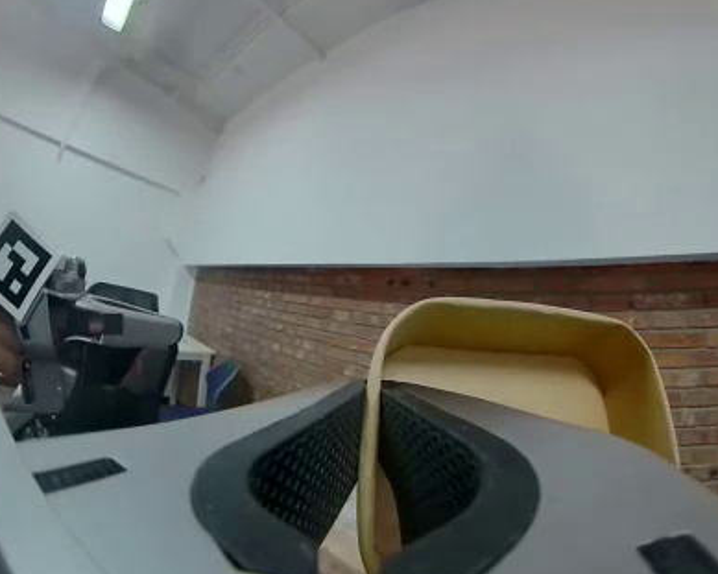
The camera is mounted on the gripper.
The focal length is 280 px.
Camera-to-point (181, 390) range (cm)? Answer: 242.6
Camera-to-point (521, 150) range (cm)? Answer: 78.0
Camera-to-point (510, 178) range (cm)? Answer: 80.0
